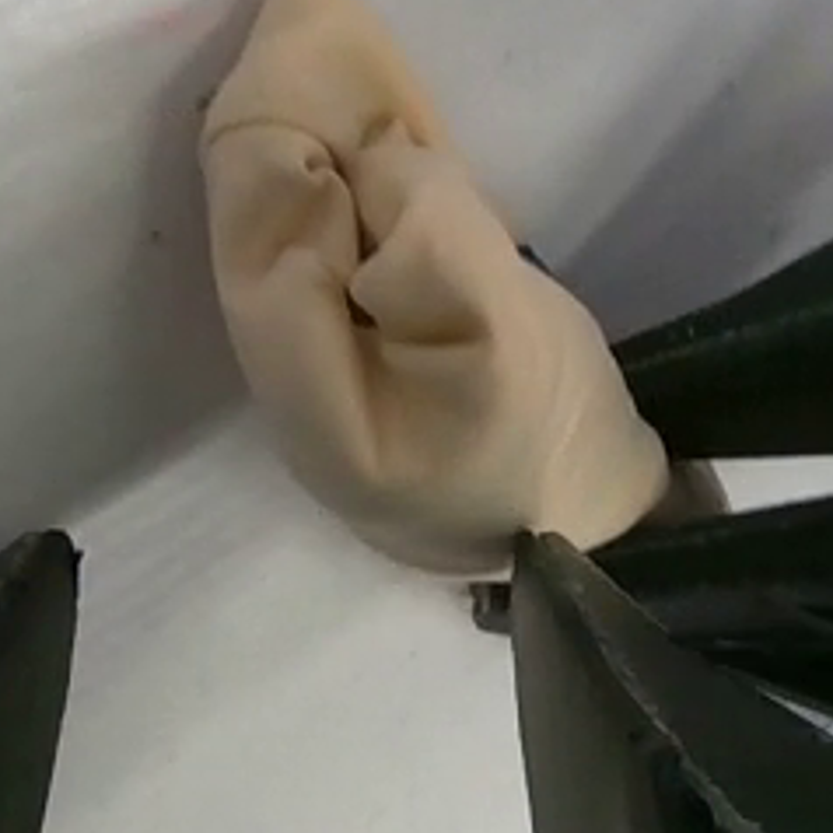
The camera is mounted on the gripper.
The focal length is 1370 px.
(1) How wide does the hand have to open to take the tan cloth at (439, 393)?
Solution: Around 3.0 cm
(2) I'd like the real length of the tan cloth at (439, 393), please.
Solution: Around 5.6 cm
